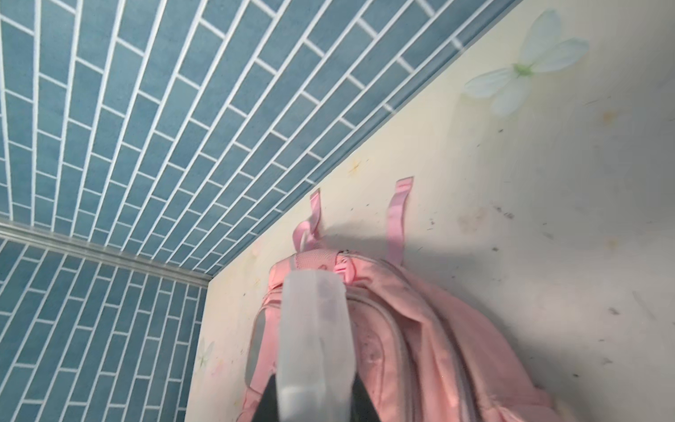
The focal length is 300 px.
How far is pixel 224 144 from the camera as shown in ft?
1.80

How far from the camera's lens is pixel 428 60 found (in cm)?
46.1

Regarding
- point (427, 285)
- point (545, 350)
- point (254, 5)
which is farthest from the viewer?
point (254, 5)

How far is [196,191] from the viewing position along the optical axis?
0.64 m

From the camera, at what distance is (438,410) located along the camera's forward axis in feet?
0.71

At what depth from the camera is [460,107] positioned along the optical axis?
39.4 cm

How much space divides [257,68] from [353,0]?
15.7 centimetres

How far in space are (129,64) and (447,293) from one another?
504mm

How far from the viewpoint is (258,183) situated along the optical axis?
0.64 metres

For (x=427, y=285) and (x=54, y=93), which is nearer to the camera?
(x=427, y=285)

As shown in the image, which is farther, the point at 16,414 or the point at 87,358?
the point at 87,358

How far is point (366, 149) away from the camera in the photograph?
513mm

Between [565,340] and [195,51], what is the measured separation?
20.06 inches

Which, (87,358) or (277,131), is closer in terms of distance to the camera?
(277,131)

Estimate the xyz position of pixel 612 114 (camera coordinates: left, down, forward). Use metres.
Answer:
(-0.225, -0.075, 0.271)

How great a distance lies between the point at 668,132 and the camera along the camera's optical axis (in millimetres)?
241

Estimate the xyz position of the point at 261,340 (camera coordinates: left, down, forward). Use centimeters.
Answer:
(12.0, 19.0, 45.8)

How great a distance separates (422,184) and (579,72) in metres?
0.17

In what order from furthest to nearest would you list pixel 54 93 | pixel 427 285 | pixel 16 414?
pixel 16 414 > pixel 54 93 > pixel 427 285

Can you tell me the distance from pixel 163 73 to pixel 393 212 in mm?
388

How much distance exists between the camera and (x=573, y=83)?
0.30 metres

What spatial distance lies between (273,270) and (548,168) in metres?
0.38

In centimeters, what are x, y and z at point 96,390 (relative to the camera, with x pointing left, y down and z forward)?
(58.3, 40.7, 66.9)
